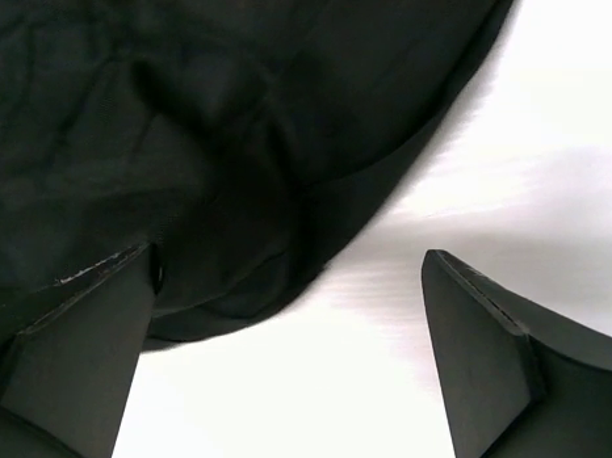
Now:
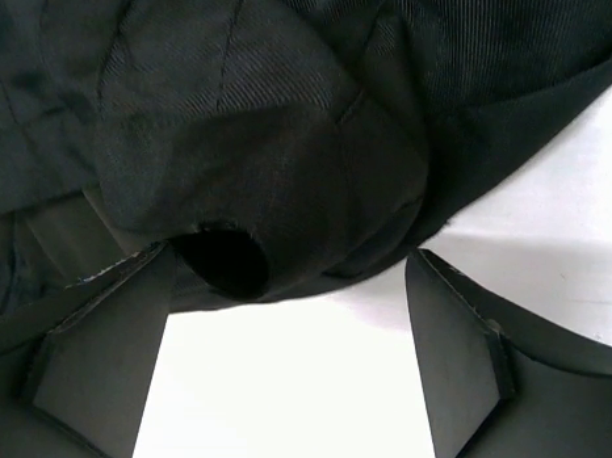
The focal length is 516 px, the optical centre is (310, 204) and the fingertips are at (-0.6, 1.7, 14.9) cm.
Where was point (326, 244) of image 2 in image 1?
[200, 287]
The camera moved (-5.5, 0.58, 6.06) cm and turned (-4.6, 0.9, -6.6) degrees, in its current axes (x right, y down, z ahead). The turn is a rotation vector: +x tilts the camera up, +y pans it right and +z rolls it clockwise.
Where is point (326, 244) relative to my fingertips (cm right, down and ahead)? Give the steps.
In image 1: (200, 287)
Lens distortion: small
Corrected for the turn = (200, 287) rotated by (4.6, -0.9, 6.6) degrees = (186, 232)
Parallax in x = 186 - 326 = -140 px
Pixels from centre = 186 - 310 = -124 px
Depth = (focal length · move right - pixels from centre · move ahead) / parallax = (516 · (-5.5) - (-124) · 6.06) / (-140) = (-2838 - (-751.44)) / (-140) = -2086.56 / (-140) = 14.9 cm
Right of the camera = (x - centre x) · depth / focal length = (326 - 310) · 14.9 / 516 = 0.5 cm
Down from the camera = (y - centre y) · depth / focal length = (244 - 204) · 14.9 / 516 = 1.2 cm
Offset = (right, down, depth) - fingertips = (0.5, 1.2, 14.9) - (-0.6, 1.7, 14.9) = (1.1, -0.5, 0.0) cm
Between the fingers? yes
